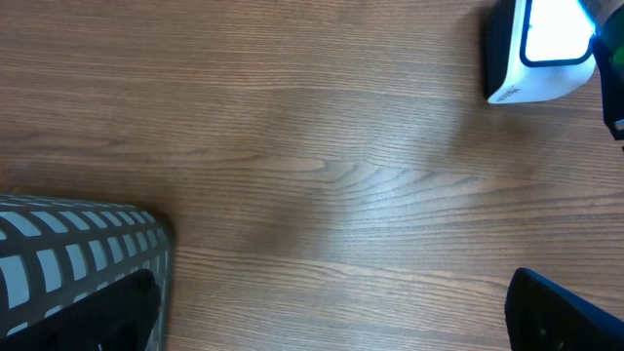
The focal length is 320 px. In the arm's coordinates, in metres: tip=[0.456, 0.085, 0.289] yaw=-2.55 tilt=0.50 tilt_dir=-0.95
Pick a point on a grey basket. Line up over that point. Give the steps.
Grey basket: pixel (76, 243)
Where the gripper would land: (315, 214)
Gap right in the image ≈ -0.156 m
Gap up in the image ≈ -0.006 m
Image right, in the arm's axes = (cos(yaw), sin(yaw)) = (cos(-2.55), sin(-2.55)) = (-0.830, -0.558)
Image up, in the arm's axes = (-sin(yaw), cos(yaw)) = (0.558, -0.830)
Move = gap right × image right + gap up × image up = -0.156 × (-0.830, -0.558) + (-0.006) × (0.558, -0.830) = (0.126, 0.092) m
Target = tip + move = (0.456, 0.085) + (0.126, 0.092) = (0.582, 0.177) m
Distance to move = √(0.126² + 0.092²) = 0.156 m
Already lined up (within 0.02 m)? 0.156 ≥ 0.02, so no
